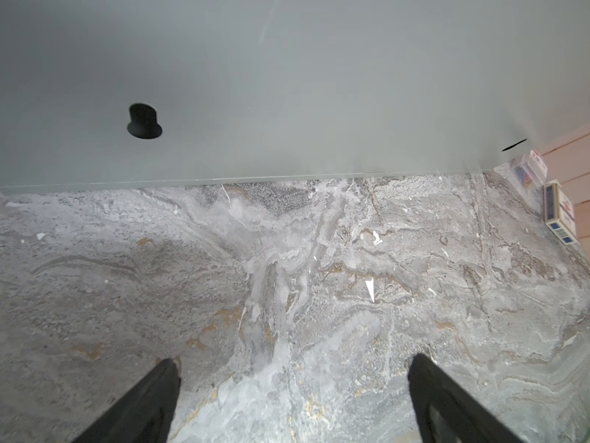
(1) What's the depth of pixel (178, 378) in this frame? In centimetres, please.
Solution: About 9.3 centimetres.
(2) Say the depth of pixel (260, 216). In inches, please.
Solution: About 7.9 inches.
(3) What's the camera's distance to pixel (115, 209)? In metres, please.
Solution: About 0.159 metres.
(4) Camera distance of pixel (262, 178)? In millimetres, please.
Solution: About 203 millimetres.
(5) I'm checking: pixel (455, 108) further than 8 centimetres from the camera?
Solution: Yes.
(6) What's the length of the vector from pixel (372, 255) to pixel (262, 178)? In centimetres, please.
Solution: About 12.6 centimetres.
